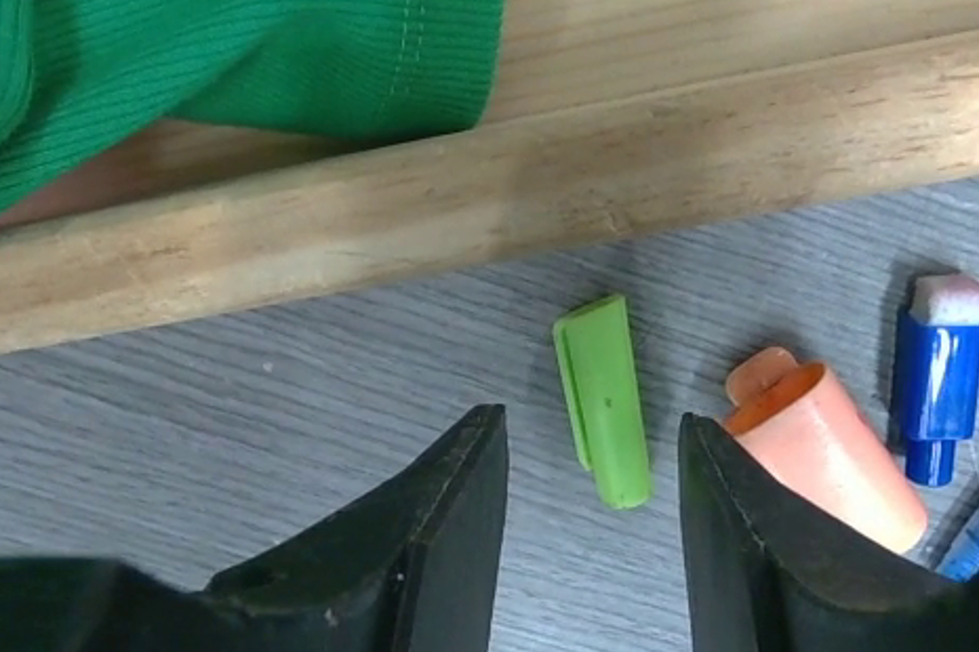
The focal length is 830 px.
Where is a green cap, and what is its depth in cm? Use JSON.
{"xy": [592, 339], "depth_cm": 15.1}
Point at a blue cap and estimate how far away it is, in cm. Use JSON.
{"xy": [940, 360], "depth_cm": 15.0}
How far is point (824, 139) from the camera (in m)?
0.099
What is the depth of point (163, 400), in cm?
16.9
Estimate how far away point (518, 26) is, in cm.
14.0
